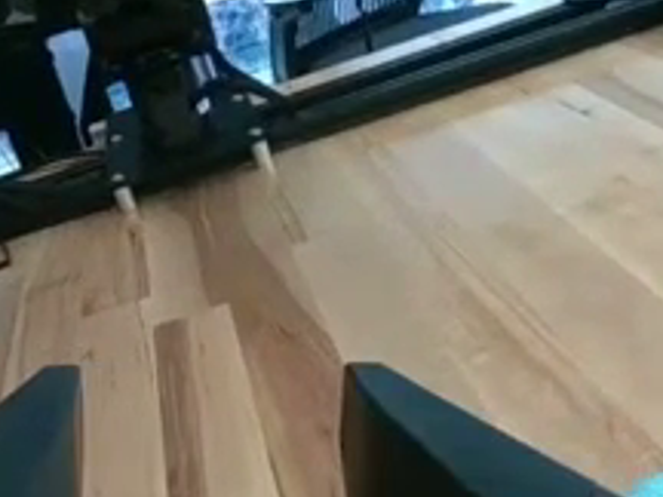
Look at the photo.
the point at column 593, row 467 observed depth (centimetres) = 37.3
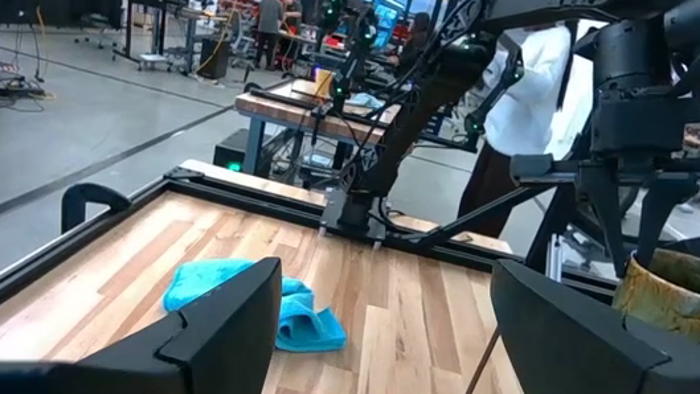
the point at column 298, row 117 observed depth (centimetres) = 177.7
